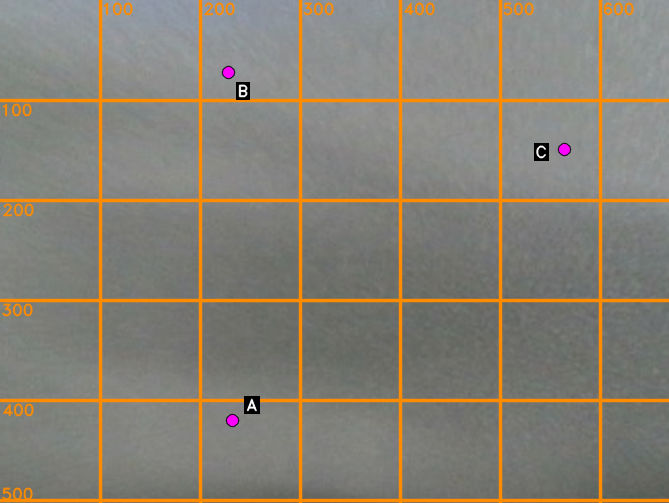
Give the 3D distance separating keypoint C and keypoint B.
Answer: 5.8 cm
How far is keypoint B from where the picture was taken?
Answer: 13.4 cm
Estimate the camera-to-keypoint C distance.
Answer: 13.9 cm
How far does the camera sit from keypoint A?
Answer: 14.7 cm
